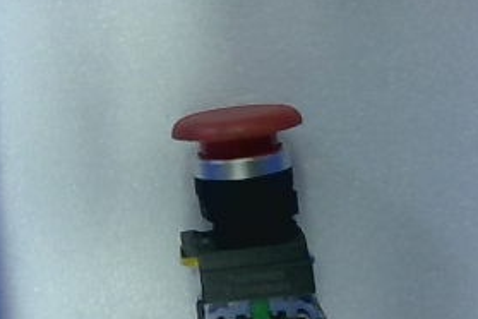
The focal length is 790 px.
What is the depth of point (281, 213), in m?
0.229
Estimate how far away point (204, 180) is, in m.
0.229
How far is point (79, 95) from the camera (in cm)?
25.6
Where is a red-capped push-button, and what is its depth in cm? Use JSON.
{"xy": [232, 132], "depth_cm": 22.0}
